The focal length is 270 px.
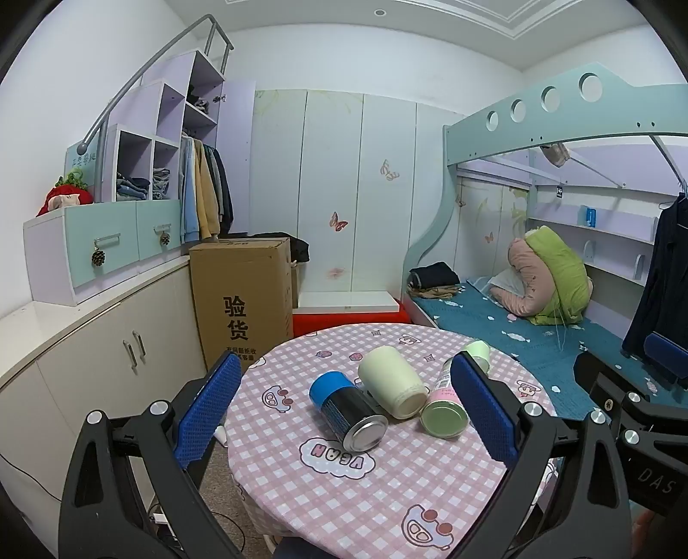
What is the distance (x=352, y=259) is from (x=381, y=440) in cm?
161.0

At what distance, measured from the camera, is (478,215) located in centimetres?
185.4

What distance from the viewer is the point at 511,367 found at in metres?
0.459

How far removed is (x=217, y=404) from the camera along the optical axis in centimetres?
8.4

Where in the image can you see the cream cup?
[394,383]

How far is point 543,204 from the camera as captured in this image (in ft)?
5.566

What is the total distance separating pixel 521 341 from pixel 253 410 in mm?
1282

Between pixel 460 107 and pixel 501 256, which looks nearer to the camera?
pixel 460 107

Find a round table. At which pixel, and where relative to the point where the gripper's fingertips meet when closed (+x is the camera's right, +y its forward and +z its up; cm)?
(301, 495), offset (-4.7, 9.0, -20.4)

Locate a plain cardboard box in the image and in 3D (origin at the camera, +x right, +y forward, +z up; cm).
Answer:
(245, 297), at (-43.9, 113.3, -7.7)

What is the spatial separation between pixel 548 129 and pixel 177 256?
1.785m

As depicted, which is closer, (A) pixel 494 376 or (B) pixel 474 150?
(A) pixel 494 376

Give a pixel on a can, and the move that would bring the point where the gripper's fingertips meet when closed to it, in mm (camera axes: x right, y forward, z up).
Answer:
[346, 409], offset (4, 167, -122)

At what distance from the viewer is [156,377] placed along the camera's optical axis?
0.763 meters

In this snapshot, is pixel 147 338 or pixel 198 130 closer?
pixel 147 338

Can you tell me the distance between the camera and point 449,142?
1.599 metres

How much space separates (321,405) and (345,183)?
1632mm

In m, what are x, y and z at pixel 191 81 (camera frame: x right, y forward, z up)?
(-1.026, 1.186, 1.338)

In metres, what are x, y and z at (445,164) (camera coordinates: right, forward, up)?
(0.741, 1.713, 0.848)

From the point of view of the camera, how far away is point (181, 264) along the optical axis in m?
1.021

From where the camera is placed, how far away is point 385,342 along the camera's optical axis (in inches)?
23.13
